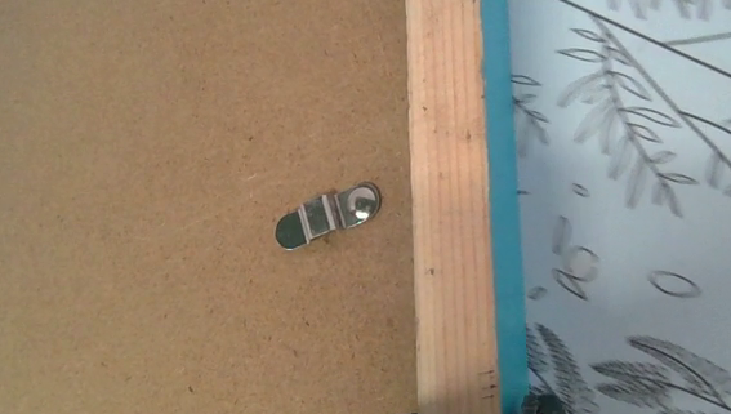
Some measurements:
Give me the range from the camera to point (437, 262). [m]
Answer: 0.089 meters.
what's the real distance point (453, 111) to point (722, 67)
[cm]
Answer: 4.9 centimeters.
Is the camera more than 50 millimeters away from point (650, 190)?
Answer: Yes.
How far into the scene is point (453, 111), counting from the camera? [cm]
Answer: 9.4 centimeters.
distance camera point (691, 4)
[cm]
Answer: 9.8 centimeters.
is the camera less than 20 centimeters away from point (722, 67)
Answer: Yes.
